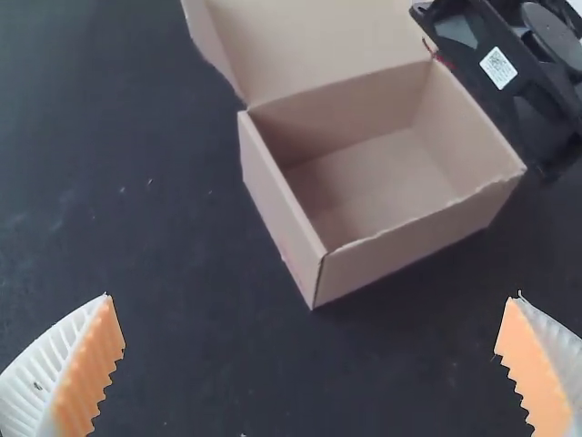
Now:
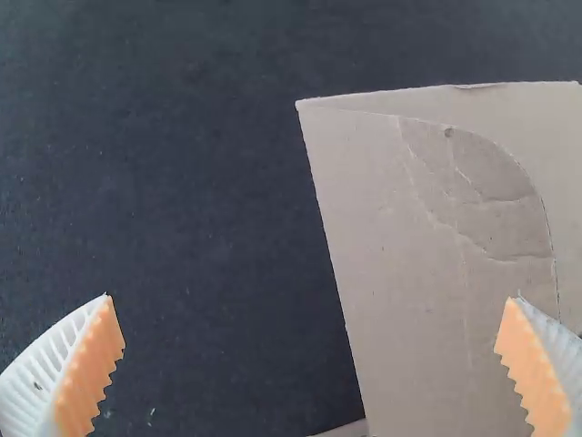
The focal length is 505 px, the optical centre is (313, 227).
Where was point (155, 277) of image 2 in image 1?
[152, 118]
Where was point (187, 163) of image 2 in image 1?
[169, 67]
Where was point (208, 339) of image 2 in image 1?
[184, 141]
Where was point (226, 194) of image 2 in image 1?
[192, 76]
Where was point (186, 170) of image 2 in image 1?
[168, 70]
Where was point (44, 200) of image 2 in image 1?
[85, 100]
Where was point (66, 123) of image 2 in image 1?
[95, 64]
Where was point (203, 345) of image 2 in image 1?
[180, 144]
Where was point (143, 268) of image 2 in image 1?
[145, 116]
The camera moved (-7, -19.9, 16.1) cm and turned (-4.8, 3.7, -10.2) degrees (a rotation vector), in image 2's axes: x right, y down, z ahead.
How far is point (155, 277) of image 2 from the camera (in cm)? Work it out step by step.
Same point in image 1: (152, 118)
Lens distortion: too large to triangulate
Depth by eye ≈ 27.1 cm
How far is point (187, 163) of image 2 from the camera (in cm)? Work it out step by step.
Same point in image 1: (169, 67)
Lens distortion: too large to triangulate
Depth by eye ≈ 30.4 cm
